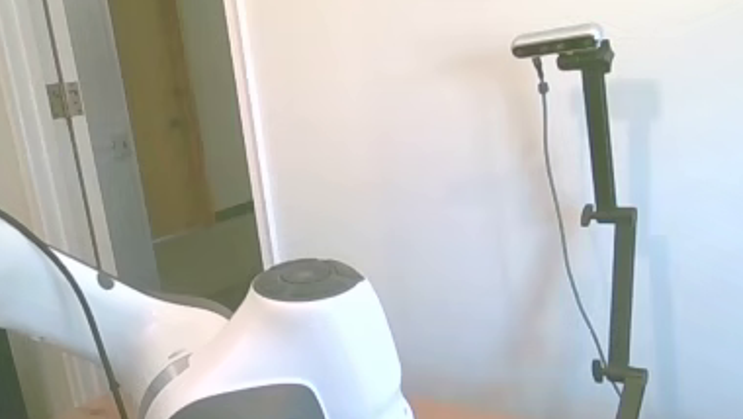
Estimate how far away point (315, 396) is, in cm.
47.2
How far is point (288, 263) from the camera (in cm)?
50.7
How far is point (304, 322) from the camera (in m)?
0.462
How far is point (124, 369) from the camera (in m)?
0.553
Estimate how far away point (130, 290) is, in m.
0.547
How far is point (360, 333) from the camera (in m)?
0.475
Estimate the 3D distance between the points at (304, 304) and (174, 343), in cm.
11.1
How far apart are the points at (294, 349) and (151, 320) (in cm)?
13.5
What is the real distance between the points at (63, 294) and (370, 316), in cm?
20.6
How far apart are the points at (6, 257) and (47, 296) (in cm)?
6.1
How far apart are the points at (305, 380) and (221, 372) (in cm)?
5.2
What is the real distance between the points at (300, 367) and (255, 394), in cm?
3.3
